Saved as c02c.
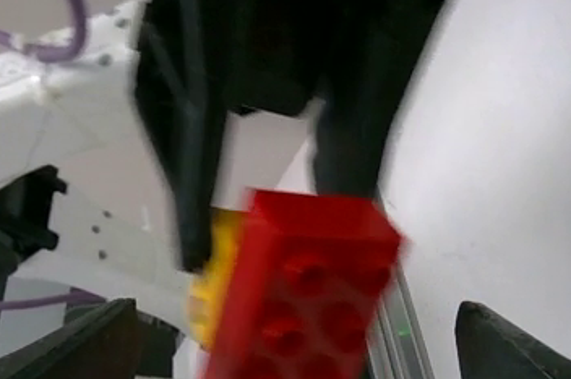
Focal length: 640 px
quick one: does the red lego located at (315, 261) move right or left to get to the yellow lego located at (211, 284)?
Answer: left
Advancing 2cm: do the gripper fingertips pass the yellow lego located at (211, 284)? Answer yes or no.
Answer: yes
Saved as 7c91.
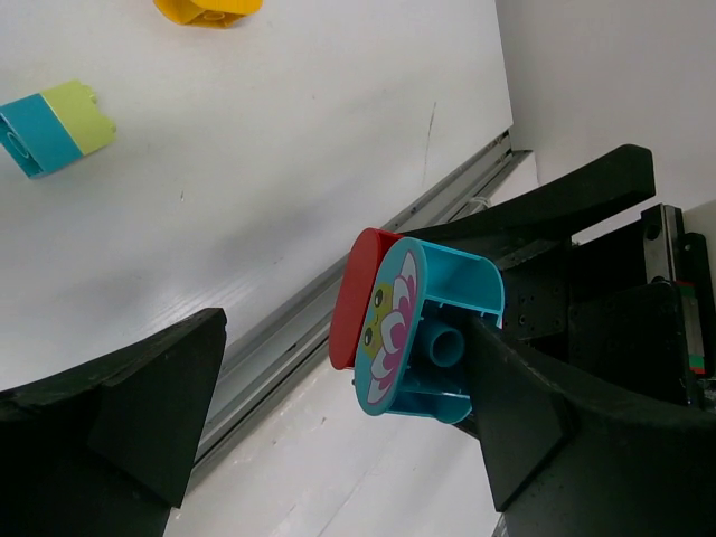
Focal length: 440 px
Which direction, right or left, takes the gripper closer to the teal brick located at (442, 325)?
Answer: right
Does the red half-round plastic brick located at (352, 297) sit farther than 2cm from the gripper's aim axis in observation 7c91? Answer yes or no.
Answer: yes
